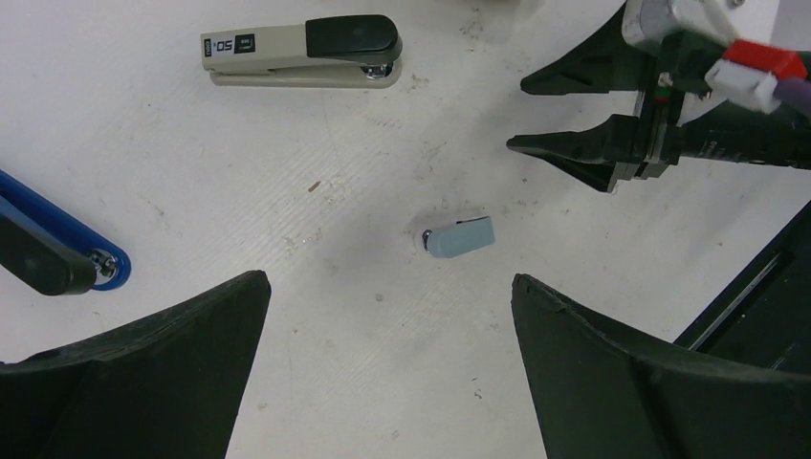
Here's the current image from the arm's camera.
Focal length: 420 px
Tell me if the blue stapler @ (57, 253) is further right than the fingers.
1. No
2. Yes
1
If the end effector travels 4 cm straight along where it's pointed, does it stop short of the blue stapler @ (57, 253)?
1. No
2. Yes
2
